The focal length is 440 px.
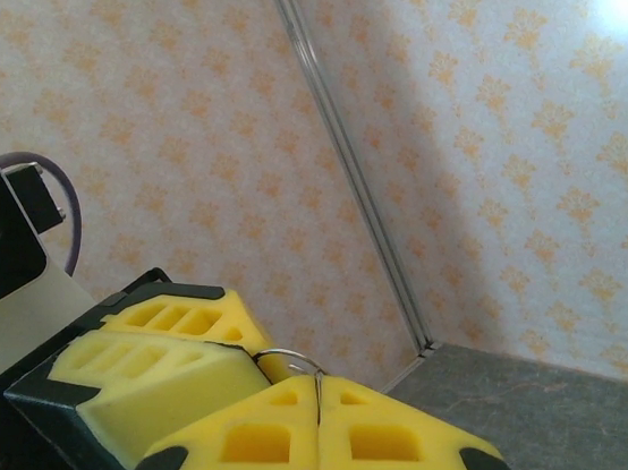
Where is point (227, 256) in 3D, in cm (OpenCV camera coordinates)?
(-15.9, 3.9, 81.7)

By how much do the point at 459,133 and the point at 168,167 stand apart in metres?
0.493

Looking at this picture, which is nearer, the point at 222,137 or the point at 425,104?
the point at 425,104

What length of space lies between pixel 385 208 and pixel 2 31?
722mm

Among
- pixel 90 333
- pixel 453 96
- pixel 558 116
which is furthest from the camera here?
pixel 453 96

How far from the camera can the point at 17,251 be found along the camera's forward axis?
0.137 metres

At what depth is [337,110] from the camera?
916 mm

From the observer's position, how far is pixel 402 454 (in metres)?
0.072

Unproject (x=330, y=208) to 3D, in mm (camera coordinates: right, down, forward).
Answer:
(34, -55, 926)

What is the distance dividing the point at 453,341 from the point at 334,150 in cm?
48.5

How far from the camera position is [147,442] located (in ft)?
0.316

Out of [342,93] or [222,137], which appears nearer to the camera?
[222,137]

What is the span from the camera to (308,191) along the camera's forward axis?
90.3 cm

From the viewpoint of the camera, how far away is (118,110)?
73.5cm

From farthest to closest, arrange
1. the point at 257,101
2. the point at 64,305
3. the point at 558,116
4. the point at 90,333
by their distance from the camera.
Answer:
the point at 257,101
the point at 558,116
the point at 64,305
the point at 90,333

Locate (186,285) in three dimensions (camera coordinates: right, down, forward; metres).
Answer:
(-0.041, 0.016, 0.143)

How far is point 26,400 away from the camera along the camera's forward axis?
0.349 feet

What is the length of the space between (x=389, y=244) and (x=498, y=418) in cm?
40.9

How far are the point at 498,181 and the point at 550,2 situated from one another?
10.18 inches

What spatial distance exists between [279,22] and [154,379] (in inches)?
35.70

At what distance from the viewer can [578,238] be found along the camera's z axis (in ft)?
2.028

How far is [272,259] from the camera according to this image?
86.0 cm

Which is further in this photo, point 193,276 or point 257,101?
point 257,101
